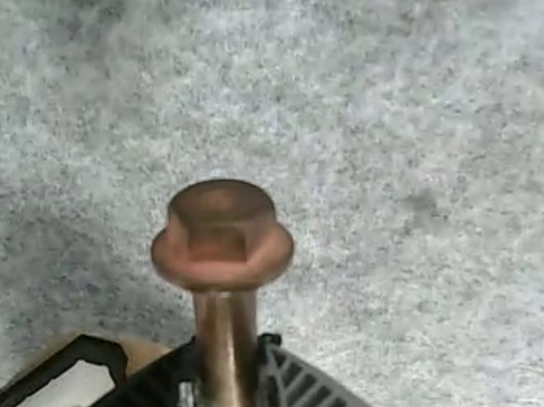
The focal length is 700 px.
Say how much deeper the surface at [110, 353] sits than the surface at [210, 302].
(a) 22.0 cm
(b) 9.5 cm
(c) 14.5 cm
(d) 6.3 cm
b
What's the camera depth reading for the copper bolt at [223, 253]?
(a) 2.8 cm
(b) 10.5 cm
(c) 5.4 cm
b
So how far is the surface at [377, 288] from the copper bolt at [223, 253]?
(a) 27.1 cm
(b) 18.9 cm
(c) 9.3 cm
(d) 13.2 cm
c
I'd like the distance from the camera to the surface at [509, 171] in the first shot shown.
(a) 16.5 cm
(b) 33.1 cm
a
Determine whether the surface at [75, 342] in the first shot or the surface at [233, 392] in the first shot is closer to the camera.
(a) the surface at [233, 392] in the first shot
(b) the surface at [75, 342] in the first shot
a
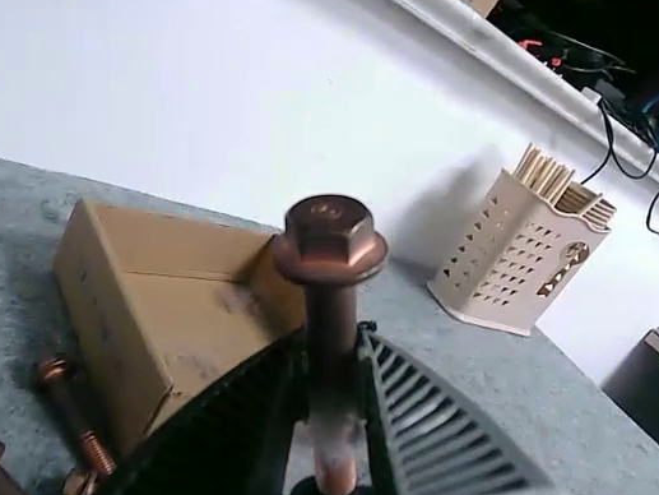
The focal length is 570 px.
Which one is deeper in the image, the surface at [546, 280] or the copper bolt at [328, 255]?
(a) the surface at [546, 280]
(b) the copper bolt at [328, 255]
a
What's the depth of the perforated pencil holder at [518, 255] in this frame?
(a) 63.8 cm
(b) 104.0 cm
a
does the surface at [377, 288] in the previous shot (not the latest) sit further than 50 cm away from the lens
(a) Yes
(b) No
b
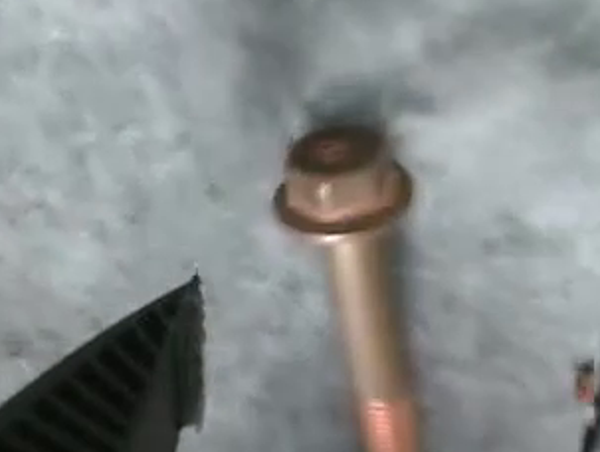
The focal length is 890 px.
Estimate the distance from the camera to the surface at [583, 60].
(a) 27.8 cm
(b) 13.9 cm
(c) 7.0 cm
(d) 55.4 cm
b
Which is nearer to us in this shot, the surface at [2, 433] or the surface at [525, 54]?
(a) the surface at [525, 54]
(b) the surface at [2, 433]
b
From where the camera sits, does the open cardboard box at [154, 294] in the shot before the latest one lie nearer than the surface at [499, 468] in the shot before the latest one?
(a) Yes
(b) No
b
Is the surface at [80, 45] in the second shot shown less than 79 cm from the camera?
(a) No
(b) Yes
b
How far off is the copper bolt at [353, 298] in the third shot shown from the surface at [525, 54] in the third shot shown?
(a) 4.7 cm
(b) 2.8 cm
a
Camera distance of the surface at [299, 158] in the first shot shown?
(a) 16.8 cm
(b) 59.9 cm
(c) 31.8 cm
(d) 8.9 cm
a
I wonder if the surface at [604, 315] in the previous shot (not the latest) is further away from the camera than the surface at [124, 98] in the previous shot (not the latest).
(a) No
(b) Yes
b
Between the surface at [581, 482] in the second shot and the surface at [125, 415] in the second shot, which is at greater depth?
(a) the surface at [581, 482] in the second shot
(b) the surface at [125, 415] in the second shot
a
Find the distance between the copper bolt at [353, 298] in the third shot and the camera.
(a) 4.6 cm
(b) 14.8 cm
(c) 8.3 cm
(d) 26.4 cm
b
